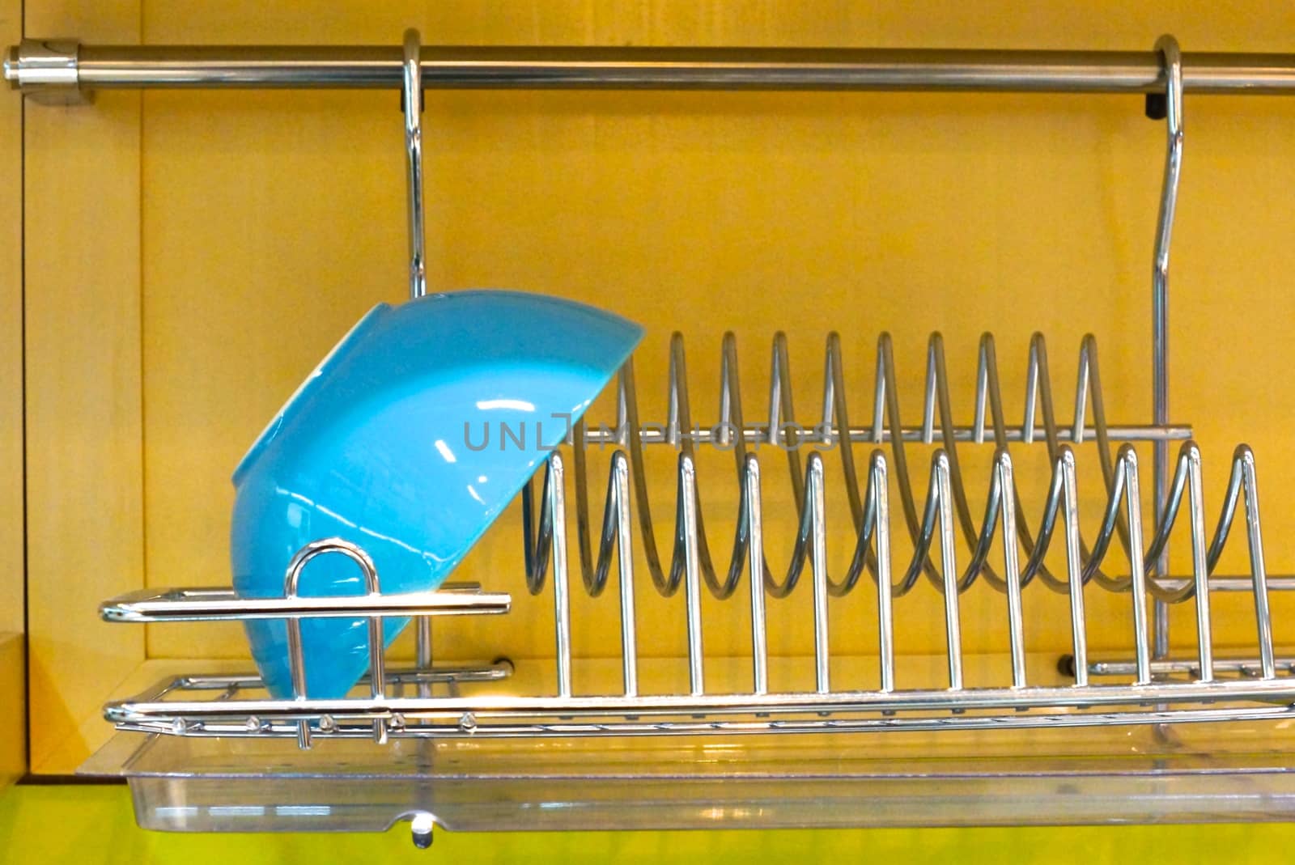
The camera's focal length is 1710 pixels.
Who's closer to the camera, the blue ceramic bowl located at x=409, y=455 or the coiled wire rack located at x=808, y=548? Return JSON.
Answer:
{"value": "blue ceramic bowl"}
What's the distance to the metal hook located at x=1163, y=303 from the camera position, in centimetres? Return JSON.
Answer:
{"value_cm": 72.6}
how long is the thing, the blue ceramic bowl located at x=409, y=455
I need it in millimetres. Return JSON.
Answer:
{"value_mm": 148}
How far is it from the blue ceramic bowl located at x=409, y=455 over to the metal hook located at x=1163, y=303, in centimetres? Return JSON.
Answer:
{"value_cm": 34.9}
